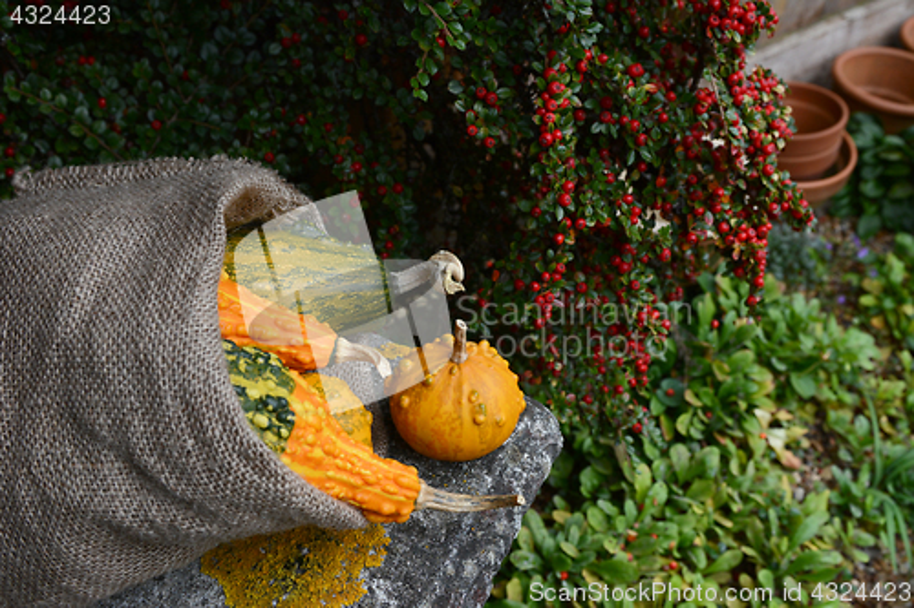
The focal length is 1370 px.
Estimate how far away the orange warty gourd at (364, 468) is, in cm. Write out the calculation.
Endpoints: (288, 373), (524, 502)
True span ≈ 14.4 cm
Span in pixels = √((524 - 288)² + (502 - 373)²) = 269 px
Distance from the camera = focal length × true span / span in pixels = 1370 × 14.4 / 269 = 73.3 cm
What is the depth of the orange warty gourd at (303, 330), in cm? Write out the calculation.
Endpoints: (218, 284), (391, 374)
True span ≈ 11.0 cm
Span in pixels = √((391 - 218)² + (374 - 284)²) = 195 px
Distance from the camera = focal length × true span / span in pixels = 1370 × 11.0 / 195 = 77.3 cm
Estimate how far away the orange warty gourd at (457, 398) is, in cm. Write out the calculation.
Endpoints: (494, 347), (409, 446)
True span ≈ 7.6 cm
Span in pixels = √((494 - 409)² + (446 - 347)²) = 130 px
Distance from the camera = focal length × true span / span in pixels = 1370 × 7.6 / 130 = 80.1 cm
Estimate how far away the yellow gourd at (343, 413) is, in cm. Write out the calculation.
Endpoints: (310, 372), (372, 447)
True span ≈ 5.6 cm
Span in pixels = √((372 - 310)² + (447 - 372)²) = 97 px
Distance from the camera = focal length × true span / span in pixels = 1370 × 5.6 / 97 = 79.1 cm
